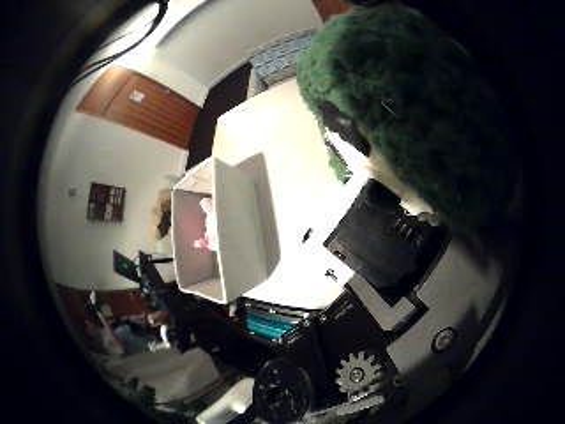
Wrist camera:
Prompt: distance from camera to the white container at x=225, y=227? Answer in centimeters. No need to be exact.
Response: The white container at x=225, y=227 sits about 27cm away.

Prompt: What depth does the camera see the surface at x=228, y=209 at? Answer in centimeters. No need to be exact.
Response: About 29cm.

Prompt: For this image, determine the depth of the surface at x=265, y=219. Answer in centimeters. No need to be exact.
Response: That's 39cm.

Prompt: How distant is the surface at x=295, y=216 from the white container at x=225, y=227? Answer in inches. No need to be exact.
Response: They're about 7in apart.

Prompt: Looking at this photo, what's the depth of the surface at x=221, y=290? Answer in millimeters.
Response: It's roughly 279mm from the lens.

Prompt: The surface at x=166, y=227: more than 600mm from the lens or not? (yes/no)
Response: yes

